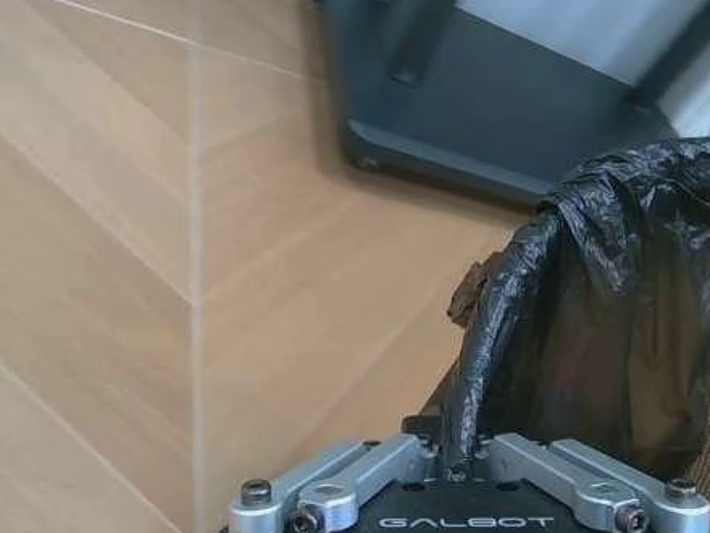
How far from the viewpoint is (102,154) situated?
61.2 centimetres

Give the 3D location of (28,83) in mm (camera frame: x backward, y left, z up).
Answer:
(-632, 308, 173)

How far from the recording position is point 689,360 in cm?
22.5

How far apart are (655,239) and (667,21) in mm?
1124

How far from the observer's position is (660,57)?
3.497ft

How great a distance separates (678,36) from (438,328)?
0.76 metres

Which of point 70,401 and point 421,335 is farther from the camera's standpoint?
point 421,335

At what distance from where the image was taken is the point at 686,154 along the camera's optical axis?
21.2cm

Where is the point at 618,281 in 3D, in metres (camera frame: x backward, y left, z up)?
(-0.213, -0.092, -0.005)

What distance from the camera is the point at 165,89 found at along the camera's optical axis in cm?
71.3

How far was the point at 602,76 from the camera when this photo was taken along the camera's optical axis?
1.14 meters

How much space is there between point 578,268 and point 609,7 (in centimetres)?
107.9

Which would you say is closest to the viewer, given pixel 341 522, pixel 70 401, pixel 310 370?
pixel 341 522

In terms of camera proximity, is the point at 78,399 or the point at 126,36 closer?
the point at 78,399

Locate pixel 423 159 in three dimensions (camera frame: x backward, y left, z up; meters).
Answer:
(-0.690, -0.076, 0.117)

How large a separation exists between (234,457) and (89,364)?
124 mm

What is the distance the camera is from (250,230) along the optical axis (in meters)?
0.63

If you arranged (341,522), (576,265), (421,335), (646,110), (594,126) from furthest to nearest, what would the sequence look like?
(646,110)
(594,126)
(421,335)
(576,265)
(341,522)

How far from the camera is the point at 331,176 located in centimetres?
73.4

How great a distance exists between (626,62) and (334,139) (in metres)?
0.73

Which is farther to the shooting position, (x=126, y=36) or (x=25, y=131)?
(x=126, y=36)

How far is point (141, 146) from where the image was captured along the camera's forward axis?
64.1cm

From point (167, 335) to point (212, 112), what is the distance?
0.31 meters
